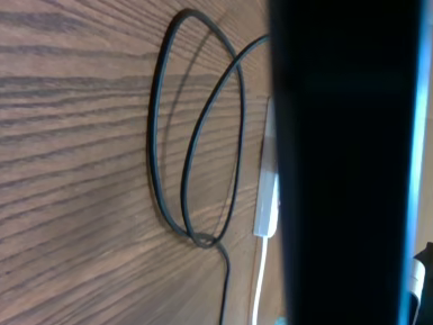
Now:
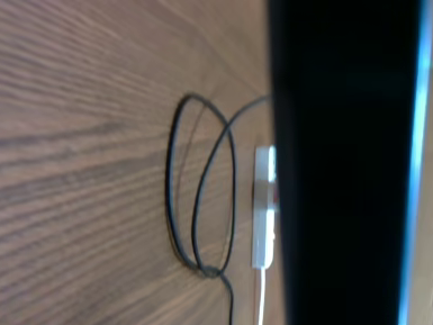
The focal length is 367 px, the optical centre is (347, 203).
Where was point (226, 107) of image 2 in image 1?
[237, 38]
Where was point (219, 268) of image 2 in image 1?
[215, 235]
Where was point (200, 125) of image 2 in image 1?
[202, 55]
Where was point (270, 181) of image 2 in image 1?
hidden
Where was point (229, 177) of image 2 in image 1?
[236, 128]
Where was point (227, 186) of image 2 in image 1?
[232, 138]
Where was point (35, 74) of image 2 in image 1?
out of view
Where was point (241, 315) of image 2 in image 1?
[236, 287]
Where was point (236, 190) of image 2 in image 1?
[242, 145]
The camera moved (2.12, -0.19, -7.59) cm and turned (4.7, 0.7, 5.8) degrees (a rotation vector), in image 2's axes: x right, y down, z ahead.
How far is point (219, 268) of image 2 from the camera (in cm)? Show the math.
In image 1: (215, 235)
Lens distortion: small
Without the rotation = (215, 235) rotated by (-4.7, -0.7, -5.8) degrees = (214, 279)
Parallax in y = 279 − 268 = 11 px
Pixels from centre = 279 − 203 = 76 px
Depth = (focal length × move down − pixels from centre × move ahead) / parallax = (367 × (-0.19) − 76 × (-7.59)) / 11 = (-69.73 − (-576.84)) / 11 = 507.11 / 11 = 46.1 cm
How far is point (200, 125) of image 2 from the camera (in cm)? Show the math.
In image 1: (202, 55)
Lens distortion: small
Without the rotation = (202, 55) rotated by (-4.7, -0.7, -5.8) degrees = (188, 103)
Parallax in y = 103 − 125 = -22 px
Pixels from centre = 103 − 203 = -100 px
Depth = (focal length × move down − pixels from centre × move ahead) / parallax = (367 × (-0.19) − (-100) × (-7.59)) / (-22) = (-69.73 − 759) / (-22) = -828.73 / (-22) = 37.7 cm
